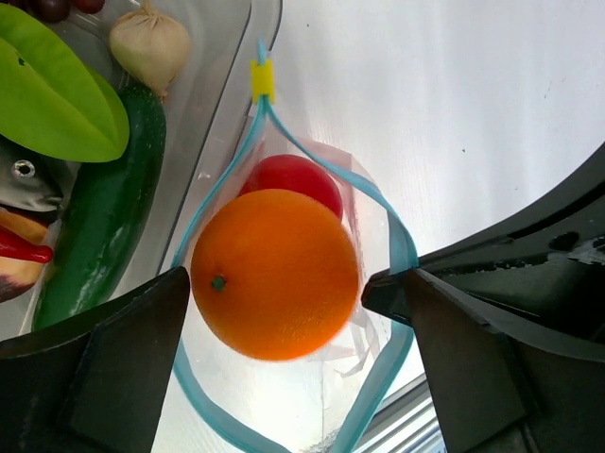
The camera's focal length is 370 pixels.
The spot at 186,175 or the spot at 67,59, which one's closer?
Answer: The nearer one is the spot at 67,59.
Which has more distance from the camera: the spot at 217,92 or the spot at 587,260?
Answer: The spot at 217,92 is deeper.
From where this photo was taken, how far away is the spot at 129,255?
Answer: 9.0 in.
